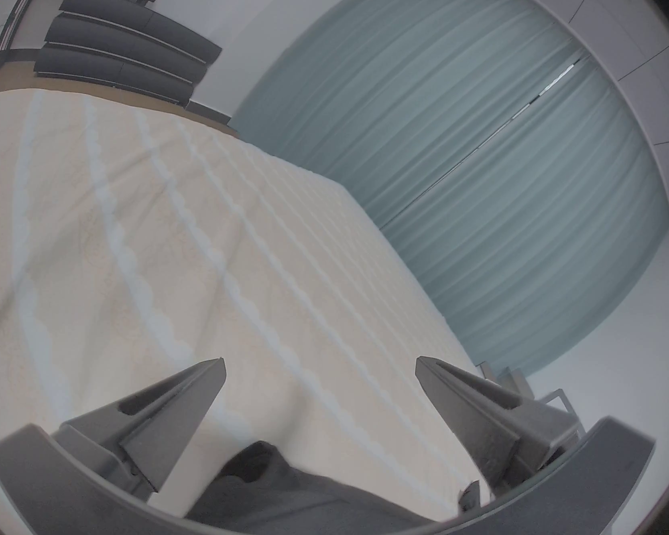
Operator: closer to camera: the surface at (270, 264) or the surface at (452, 116)?
Robot: surface at (270, 264)
Operator: How far apart are the surface at (452, 116) and the surface at (218, 214) in real space, point to point (cm)? Just the number.
Robot: 150.9
Operator: Is the surface at (177, 363) further back in the scene than the surface at (401, 153)? (Y/N)
Robot: N
Operator: Less than 60 centimetres from the camera: is that where the surface at (363, 113) is? (Y/N)
Robot: N
Operator: Give the 3D distance separating the surface at (427, 341) and the surface at (401, 153). (in cm) Just the number.
Robot: 116.4
